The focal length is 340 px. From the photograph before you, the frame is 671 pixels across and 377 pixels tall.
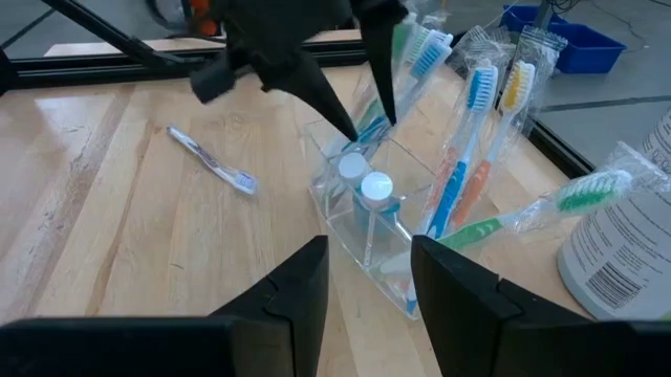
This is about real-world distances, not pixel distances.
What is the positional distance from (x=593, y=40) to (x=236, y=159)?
3.248m

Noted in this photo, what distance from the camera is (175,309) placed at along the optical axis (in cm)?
26.4

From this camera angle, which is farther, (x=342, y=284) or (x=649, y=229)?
(x=342, y=284)

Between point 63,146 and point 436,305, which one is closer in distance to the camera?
point 436,305

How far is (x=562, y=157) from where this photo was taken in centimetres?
40.5

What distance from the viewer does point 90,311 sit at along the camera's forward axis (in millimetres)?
260

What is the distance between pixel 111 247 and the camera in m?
0.304

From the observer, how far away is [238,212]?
341 mm

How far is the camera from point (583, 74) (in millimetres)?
2557

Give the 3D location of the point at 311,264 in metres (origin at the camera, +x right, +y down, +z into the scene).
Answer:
(-0.006, 0.018, 0.081)

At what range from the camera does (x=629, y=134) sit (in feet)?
6.497

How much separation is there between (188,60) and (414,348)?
20.95 inches

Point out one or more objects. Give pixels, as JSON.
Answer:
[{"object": "small clear plastic cup", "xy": [369, 240]}]

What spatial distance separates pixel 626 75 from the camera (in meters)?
2.563

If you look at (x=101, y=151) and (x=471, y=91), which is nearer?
(x=471, y=91)

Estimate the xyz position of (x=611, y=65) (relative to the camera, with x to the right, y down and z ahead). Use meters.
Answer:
(2.085, -0.951, 2.543)

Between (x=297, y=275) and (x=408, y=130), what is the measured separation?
16.11 inches

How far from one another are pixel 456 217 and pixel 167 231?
0.260 metres
